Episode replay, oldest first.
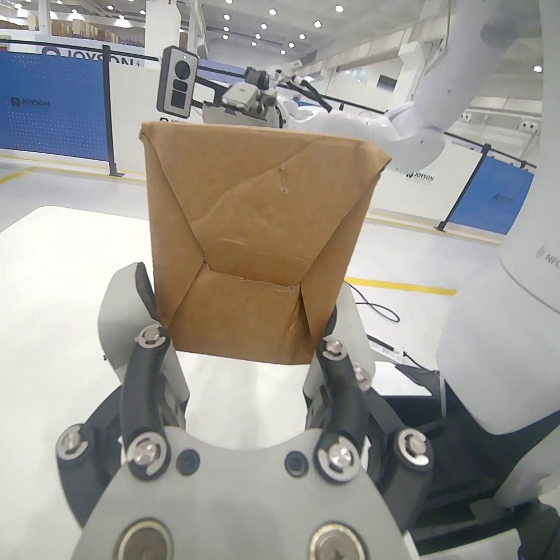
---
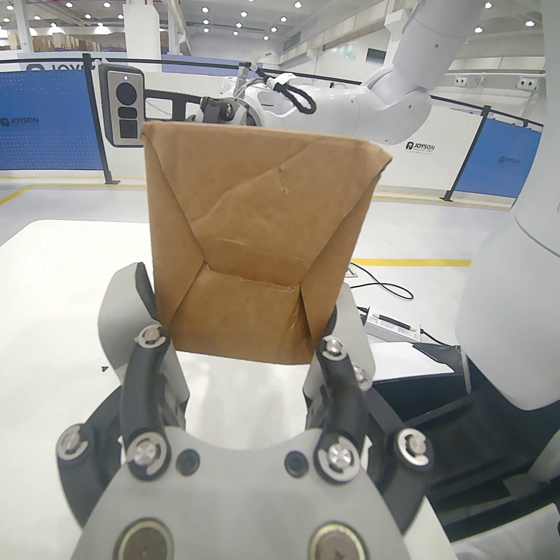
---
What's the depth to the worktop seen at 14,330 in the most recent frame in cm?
32.2 centimetres
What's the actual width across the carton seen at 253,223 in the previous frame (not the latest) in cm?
7.4 centimetres
